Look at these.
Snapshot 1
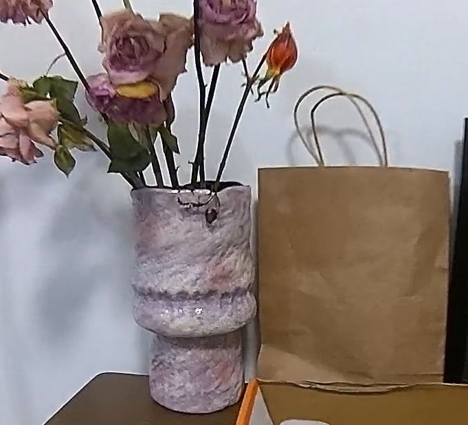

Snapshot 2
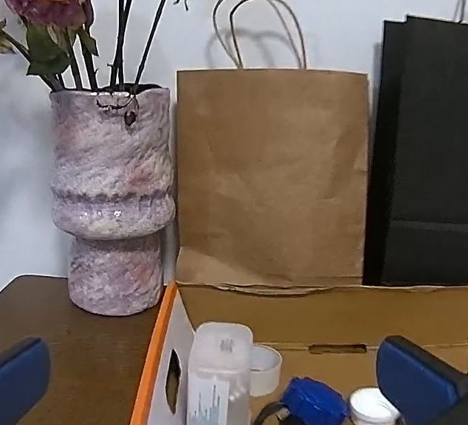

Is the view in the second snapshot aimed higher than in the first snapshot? No.
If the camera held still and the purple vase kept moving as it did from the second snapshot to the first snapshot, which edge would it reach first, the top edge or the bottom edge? The bottom edge.
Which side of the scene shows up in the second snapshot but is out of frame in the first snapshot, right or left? Right.
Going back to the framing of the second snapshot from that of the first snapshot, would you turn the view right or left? Right.
